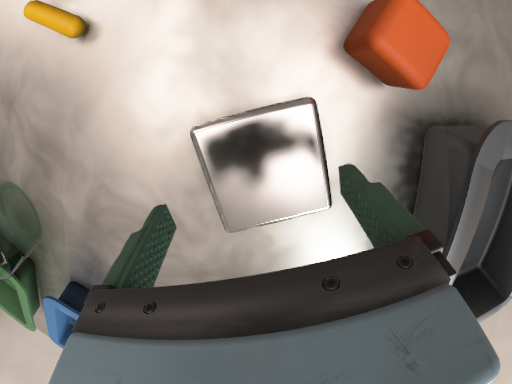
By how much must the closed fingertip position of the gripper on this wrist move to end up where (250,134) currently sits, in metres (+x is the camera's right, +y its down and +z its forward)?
(-0.001, -0.042, 0.007)

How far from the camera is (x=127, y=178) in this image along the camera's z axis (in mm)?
183

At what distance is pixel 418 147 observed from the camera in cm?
17.7

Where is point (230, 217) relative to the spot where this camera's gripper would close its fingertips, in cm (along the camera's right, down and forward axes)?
(-1.7, 1.5, 3.5)

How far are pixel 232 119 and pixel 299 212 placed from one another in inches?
3.38

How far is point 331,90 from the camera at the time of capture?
0.158 meters

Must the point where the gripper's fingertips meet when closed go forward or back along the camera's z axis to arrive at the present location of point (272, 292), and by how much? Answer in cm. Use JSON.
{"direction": "back", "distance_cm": 9.4}

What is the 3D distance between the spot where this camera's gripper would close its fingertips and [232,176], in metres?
0.029

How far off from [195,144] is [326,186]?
0.099 metres

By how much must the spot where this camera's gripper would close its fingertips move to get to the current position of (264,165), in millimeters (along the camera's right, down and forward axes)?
(8, -23, 17)

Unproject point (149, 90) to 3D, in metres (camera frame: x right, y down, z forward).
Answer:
(-0.076, -0.072, 0.154)

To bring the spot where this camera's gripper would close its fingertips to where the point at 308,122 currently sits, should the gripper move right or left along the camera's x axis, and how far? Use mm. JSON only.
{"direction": "right", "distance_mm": 37}

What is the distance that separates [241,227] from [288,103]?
10.0 centimetres

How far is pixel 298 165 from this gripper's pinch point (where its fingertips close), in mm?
43

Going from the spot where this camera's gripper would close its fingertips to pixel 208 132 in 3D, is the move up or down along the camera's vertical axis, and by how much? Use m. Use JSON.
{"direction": "up", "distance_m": 0.044}

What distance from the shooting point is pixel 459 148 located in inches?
5.12

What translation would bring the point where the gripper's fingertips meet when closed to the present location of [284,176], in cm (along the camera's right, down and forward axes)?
(2.2, -1.5, 2.1)

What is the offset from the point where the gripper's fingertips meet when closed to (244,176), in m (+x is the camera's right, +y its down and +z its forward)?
(-0.006, -0.015, 0.020)

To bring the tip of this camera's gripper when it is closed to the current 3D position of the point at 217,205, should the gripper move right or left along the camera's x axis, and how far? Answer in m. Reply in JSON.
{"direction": "left", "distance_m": 0.027}

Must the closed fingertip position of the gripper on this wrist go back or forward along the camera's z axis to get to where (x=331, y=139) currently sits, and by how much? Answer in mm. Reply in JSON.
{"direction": "forward", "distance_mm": 22}
